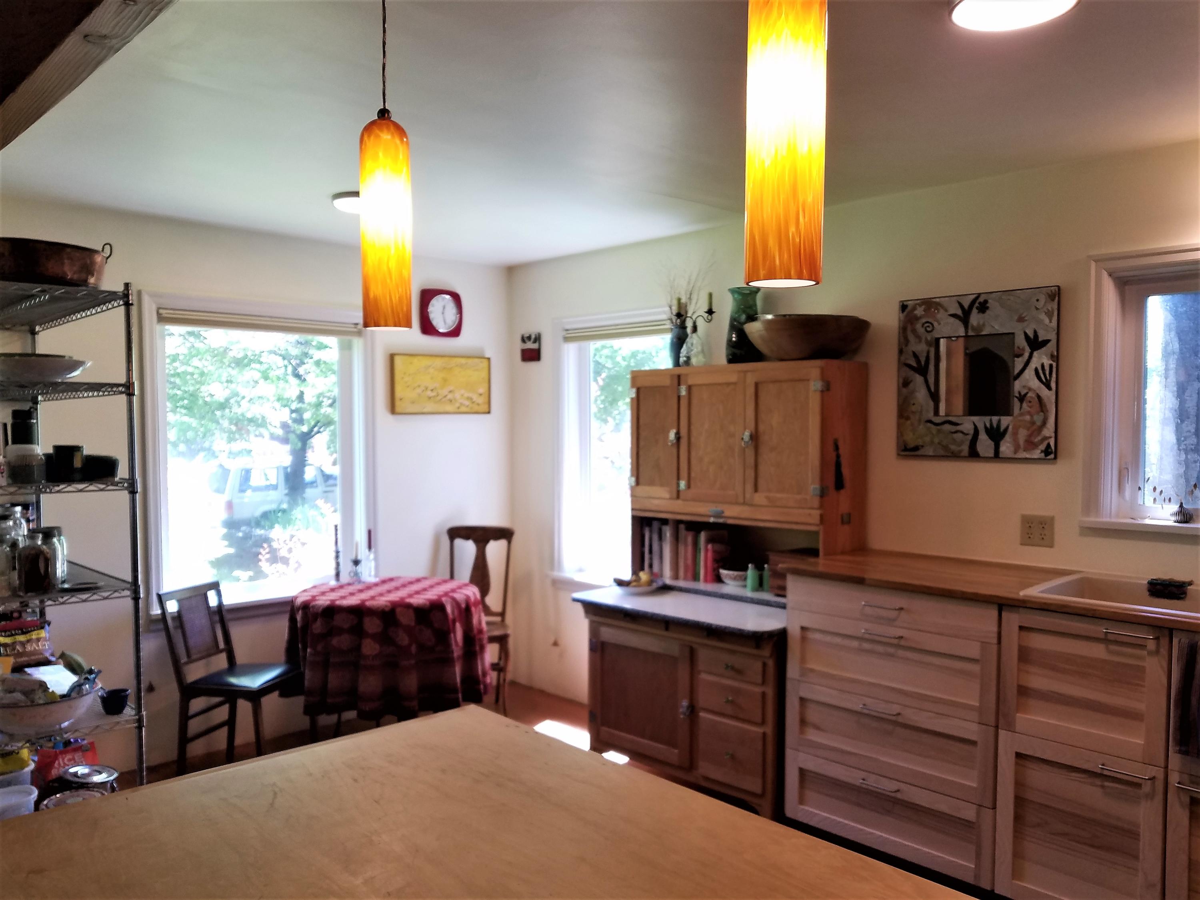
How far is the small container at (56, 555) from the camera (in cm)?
275.0
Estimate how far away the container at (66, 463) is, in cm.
265.1
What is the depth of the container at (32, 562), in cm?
260.4
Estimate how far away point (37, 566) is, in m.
2.554
